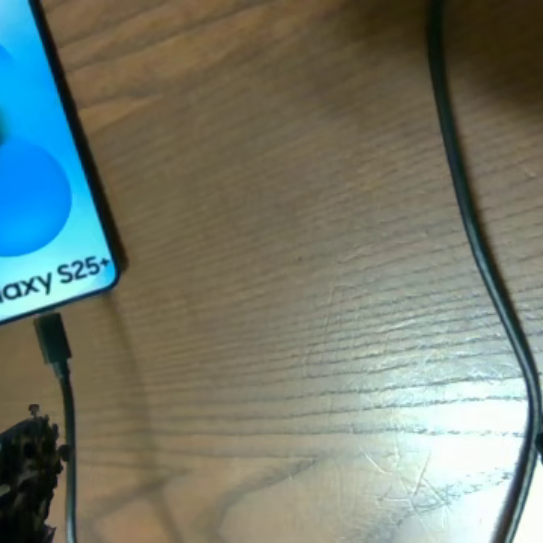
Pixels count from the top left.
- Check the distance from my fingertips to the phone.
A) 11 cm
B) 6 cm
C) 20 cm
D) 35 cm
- C
